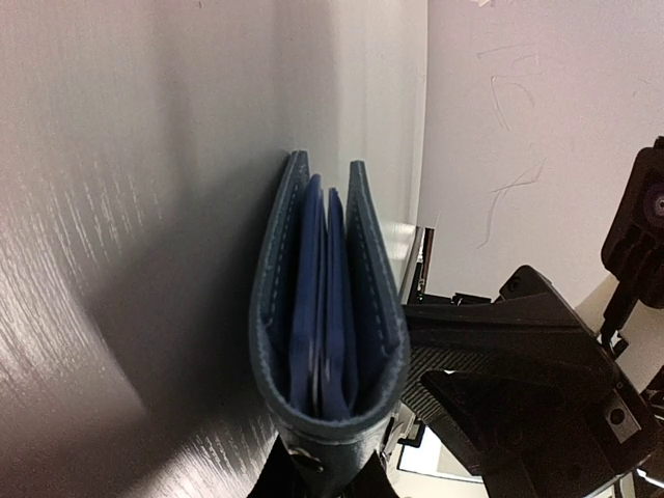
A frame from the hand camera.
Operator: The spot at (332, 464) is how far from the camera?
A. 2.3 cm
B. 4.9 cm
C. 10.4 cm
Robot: B.
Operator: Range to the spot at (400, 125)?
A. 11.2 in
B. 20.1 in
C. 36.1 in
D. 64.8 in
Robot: A.
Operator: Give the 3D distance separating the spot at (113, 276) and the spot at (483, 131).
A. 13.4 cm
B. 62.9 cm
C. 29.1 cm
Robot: B.
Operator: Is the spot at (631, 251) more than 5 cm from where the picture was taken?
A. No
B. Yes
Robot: B.
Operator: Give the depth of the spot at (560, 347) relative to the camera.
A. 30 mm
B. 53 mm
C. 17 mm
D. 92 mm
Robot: D.
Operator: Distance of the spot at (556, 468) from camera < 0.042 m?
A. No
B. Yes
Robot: A.
